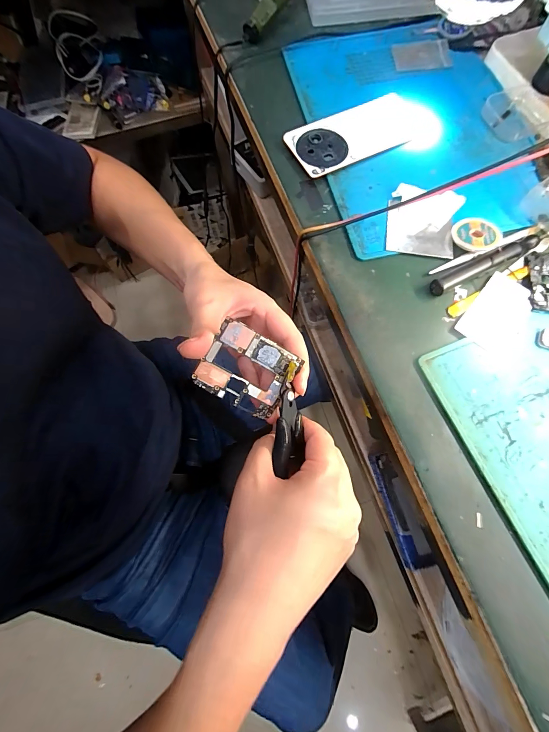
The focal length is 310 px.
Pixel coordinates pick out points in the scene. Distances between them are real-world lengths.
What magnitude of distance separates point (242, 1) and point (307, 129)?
10.30 inches

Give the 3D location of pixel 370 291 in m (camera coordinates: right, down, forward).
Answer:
(0.096, -0.075, 0.310)

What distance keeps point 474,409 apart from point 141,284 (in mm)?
1215

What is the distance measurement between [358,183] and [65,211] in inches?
12.46

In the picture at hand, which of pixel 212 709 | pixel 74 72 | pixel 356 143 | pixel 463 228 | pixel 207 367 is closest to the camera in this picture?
pixel 212 709

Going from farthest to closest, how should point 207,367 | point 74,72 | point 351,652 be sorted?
point 351,652 > point 74,72 > point 207,367

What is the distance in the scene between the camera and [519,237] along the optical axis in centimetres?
31.8

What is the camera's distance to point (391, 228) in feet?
1.07

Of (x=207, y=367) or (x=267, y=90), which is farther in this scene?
(x=267, y=90)

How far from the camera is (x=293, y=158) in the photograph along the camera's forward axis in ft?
1.19

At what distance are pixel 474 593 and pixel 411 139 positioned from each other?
0.45 m

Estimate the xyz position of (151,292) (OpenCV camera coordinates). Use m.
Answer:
(-0.480, -0.286, 1.212)

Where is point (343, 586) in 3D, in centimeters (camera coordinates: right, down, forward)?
(16.1, 51.5, 72.5)

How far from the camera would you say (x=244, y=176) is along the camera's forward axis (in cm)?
53.6

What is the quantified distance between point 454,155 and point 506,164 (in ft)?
0.41

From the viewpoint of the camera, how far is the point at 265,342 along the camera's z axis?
22.5cm

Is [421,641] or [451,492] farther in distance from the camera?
[421,641]

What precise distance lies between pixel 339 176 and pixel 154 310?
1006mm

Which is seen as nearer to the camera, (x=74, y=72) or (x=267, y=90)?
(x=267, y=90)

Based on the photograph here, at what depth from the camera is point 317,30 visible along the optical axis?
17.13 inches

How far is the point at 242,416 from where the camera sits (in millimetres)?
526

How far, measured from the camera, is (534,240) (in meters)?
0.31

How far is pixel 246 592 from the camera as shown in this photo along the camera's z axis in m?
0.16
